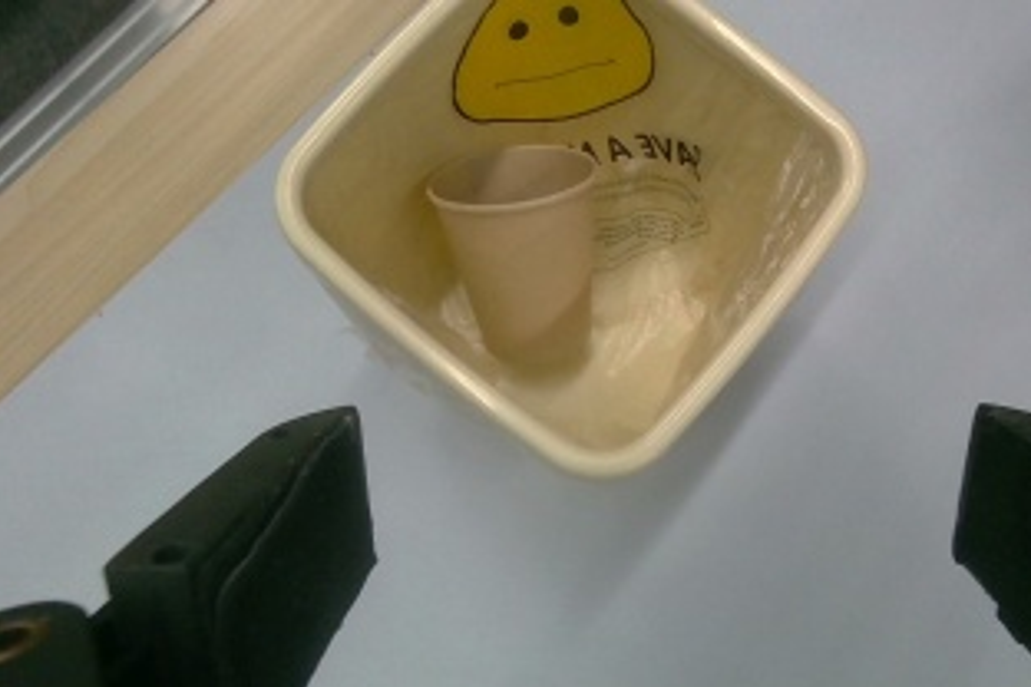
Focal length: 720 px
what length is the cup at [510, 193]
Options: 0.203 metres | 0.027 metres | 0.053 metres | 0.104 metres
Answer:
0.104 metres
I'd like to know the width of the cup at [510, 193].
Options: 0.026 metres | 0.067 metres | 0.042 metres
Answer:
0.067 metres
